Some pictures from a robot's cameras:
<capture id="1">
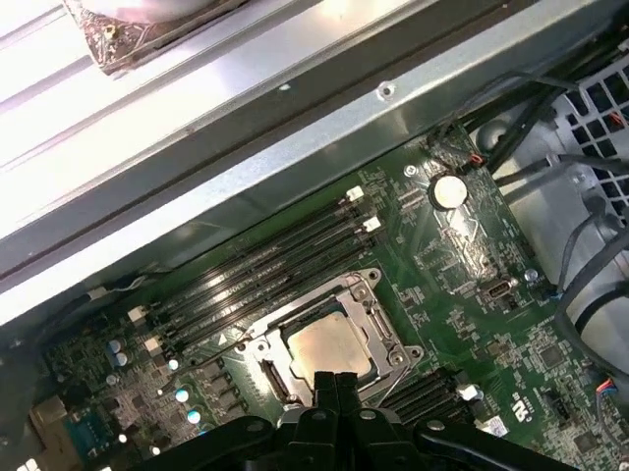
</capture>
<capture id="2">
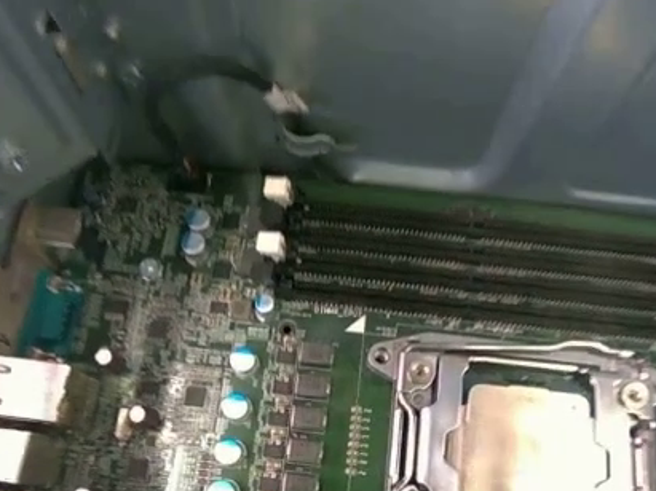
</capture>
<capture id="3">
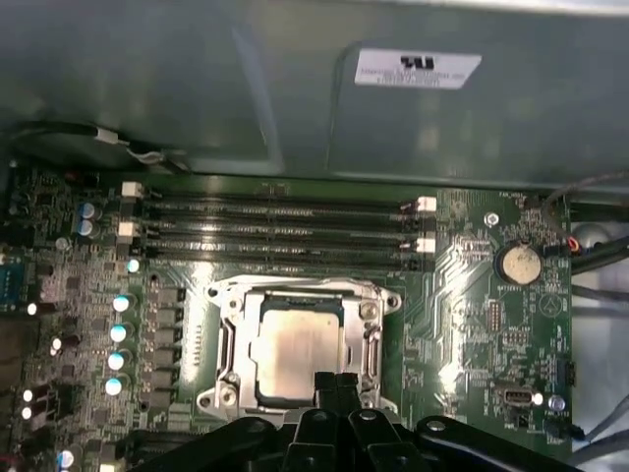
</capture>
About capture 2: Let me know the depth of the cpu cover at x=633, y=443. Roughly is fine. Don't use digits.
One hundred ninety-three millimetres.
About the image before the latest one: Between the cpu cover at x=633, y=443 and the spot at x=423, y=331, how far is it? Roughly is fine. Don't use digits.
Seventy-four millimetres.
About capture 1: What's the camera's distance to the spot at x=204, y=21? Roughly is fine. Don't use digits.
Two hundred sixty-six millimetres.
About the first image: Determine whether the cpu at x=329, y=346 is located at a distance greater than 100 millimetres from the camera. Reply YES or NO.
YES.
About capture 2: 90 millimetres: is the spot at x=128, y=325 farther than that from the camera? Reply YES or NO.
YES.
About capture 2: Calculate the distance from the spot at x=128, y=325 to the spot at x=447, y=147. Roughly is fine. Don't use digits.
One hundred twenty-two millimetres.
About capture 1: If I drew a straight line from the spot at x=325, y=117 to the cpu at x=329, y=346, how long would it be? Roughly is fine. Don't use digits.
One hundred sixty-nine millimetres.
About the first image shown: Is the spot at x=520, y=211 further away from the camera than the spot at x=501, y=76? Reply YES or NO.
YES.
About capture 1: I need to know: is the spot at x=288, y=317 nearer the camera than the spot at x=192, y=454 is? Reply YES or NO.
NO.
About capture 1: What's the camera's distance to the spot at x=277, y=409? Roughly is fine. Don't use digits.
Two hundred forty-two millimetres.
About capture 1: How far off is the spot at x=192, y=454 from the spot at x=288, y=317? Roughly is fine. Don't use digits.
One hundred forty-four millimetres.
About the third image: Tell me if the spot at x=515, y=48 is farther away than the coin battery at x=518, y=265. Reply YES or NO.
NO.
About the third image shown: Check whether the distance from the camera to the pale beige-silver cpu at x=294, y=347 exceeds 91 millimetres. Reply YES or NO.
YES.
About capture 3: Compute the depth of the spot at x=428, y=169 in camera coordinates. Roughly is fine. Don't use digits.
One hundred ninety millimetres.
